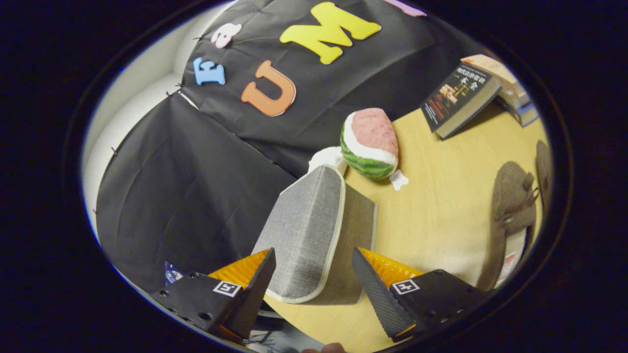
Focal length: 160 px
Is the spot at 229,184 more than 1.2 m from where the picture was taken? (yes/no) no
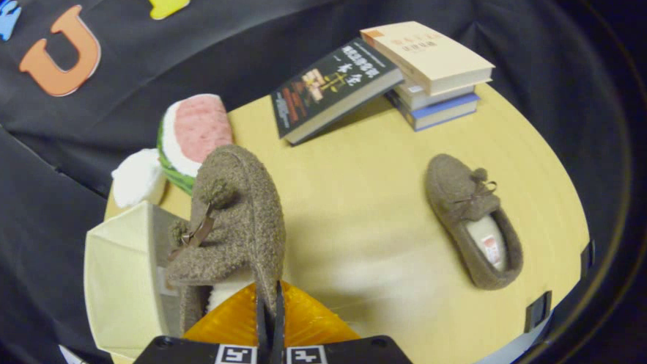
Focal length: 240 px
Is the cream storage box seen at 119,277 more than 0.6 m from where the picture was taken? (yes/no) no
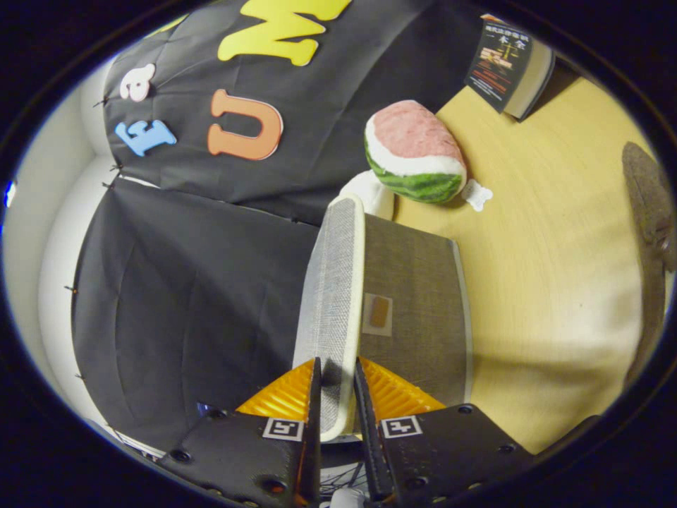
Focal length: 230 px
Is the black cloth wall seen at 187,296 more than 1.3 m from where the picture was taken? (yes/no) no
